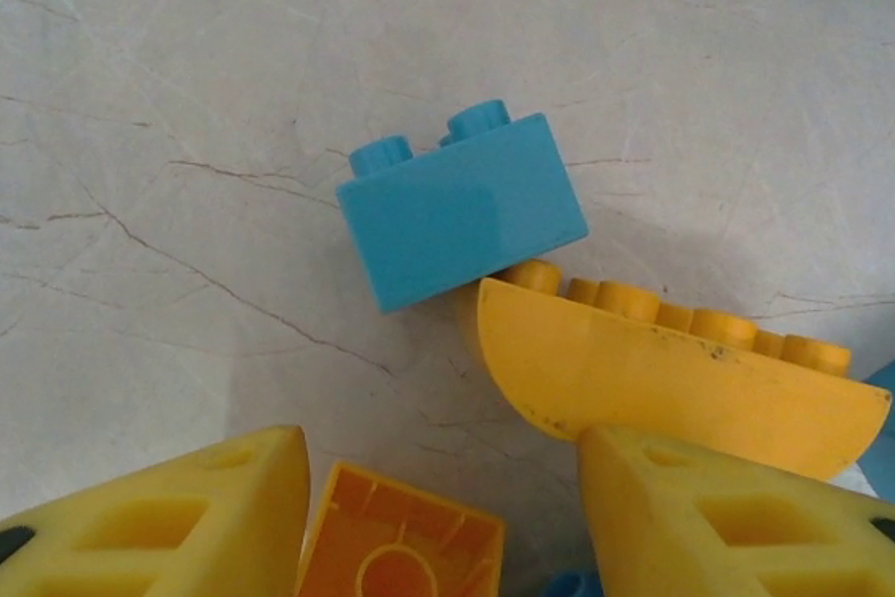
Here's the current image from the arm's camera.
- If the curved yellow brick near (x=678, y=373) should be pushed away from the orange lego near (x=403, y=567), do the fingers go on its left or right side in the camera image?
A) right
B) left
- B
- If someone viewed this photo upside down, would the orange lego near (x=403, y=567) look lower than the curved yellow brick near (x=678, y=373) to them?
A) no
B) yes
- A
- Is it untrue that the curved yellow brick near (x=678, y=373) is not right of the orange lego near (x=403, y=567)?
A) yes
B) no
- A
